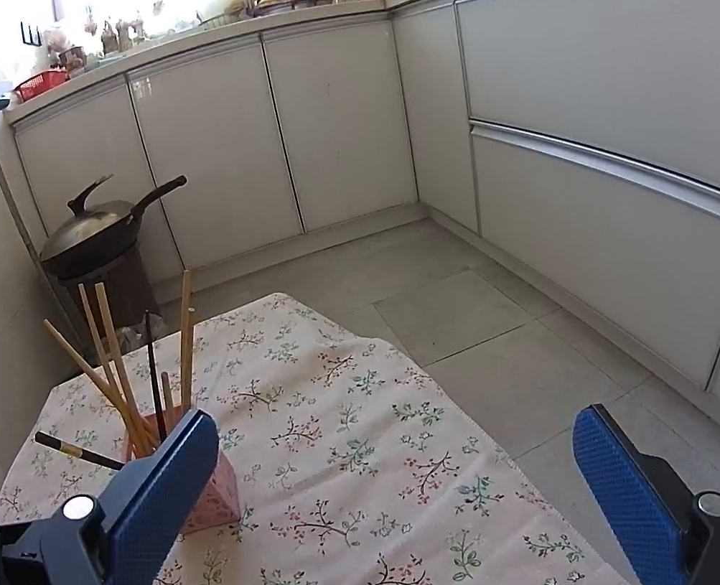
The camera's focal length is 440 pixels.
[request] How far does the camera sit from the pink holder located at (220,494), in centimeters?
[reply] about 34.6 cm
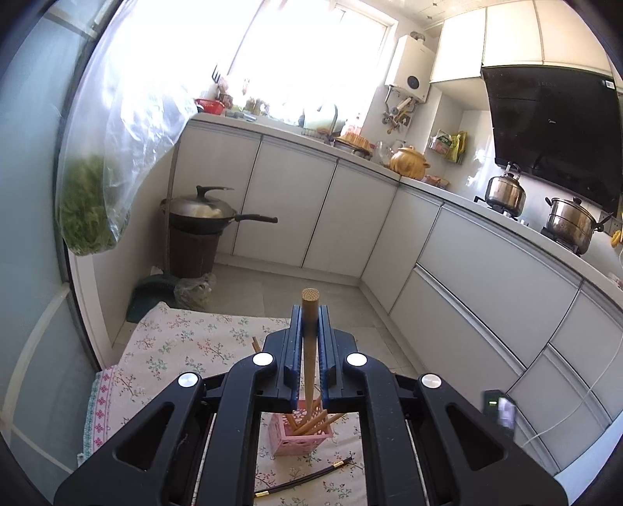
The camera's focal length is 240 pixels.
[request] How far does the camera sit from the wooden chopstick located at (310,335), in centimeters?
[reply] about 11.2 cm
